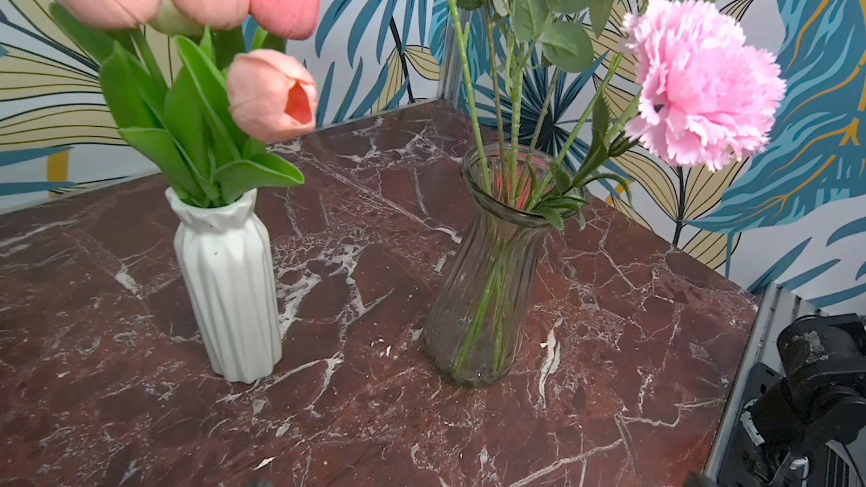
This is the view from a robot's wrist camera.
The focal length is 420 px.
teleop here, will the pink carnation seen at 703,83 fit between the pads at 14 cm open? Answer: Yes.
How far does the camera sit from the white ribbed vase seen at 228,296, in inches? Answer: Close to 12.2 in.
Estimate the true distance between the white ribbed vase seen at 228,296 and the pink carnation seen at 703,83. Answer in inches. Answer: 12.7 in
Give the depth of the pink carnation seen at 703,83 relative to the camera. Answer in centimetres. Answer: About 16.0 cm from the camera.
